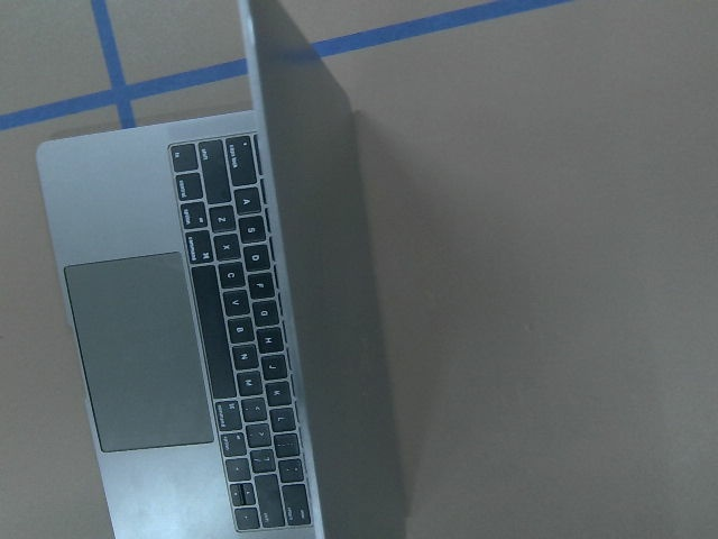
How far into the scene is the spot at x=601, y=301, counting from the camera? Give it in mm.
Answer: ~349 mm.
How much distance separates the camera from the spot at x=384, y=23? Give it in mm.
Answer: ~337 mm.
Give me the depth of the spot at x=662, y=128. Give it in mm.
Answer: ~333 mm.
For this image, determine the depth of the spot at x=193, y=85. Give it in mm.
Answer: ~351 mm.
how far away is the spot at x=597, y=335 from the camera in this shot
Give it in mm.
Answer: ~352 mm.
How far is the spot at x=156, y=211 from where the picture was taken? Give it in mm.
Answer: ~356 mm.
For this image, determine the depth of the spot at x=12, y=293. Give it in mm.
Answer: ~379 mm.
